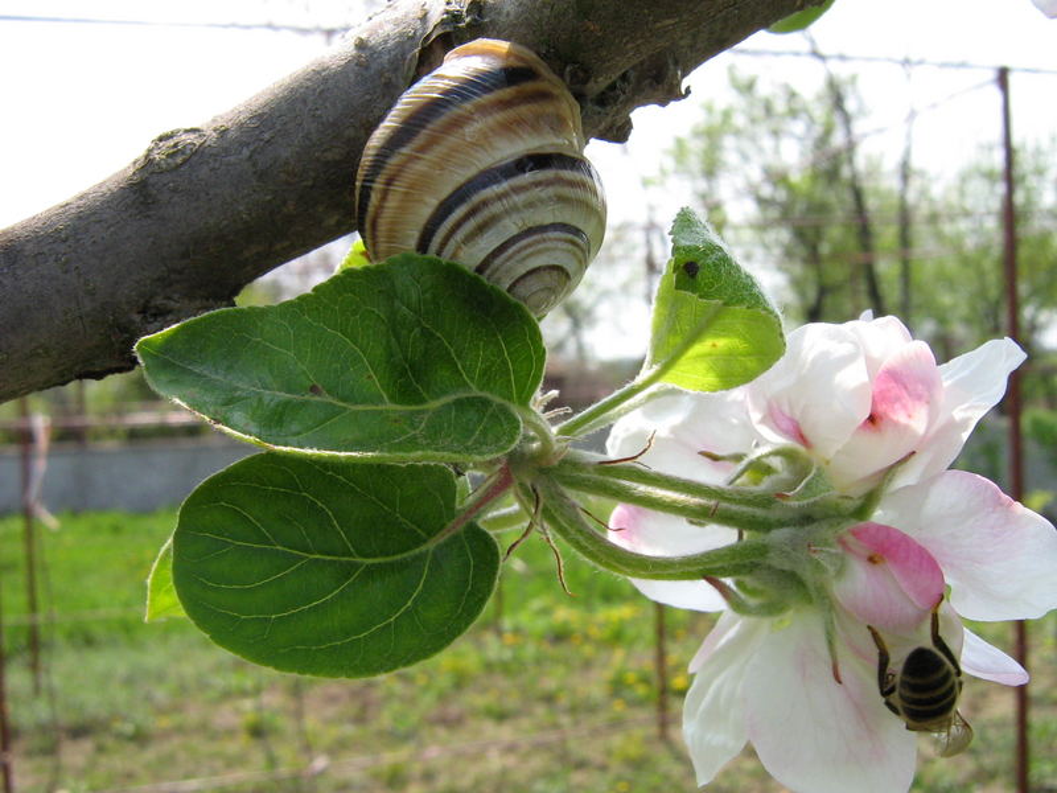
Edge to edge, how wide is the flower stem @ column 694, row 497 (cm)?
Answer: 0.3 centimeters.
Edge to edge, how wide is the striped snail shell @ column 485, row 173?
a: 1.9 centimeters b: 0.9 centimeters
Answer: a
Tell me the distance between the camera and the flower stem @ column 694, row 497.
a: 19.5 centimeters b: 5.9 centimeters c: 10.7 centimeters
Answer: c
So how far away from us is the striped snail shell @ column 485, row 173 in this picture?
a: 5.3 centimeters b: 11.1 centimeters
Answer: b
Tell me the actual length of the flower stem @ column 694, row 497.
a: 2.2 centimeters b: 1.0 centimeters c: 0.2 centimeters d: 0.5 centimeters
Answer: a
